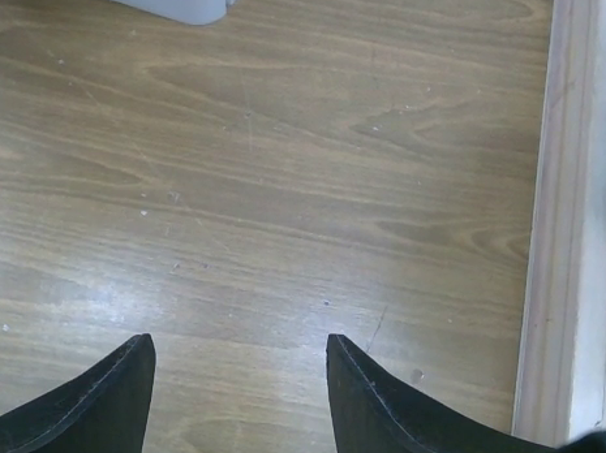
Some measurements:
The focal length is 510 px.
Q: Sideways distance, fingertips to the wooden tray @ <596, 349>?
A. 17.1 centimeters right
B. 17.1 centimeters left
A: A.
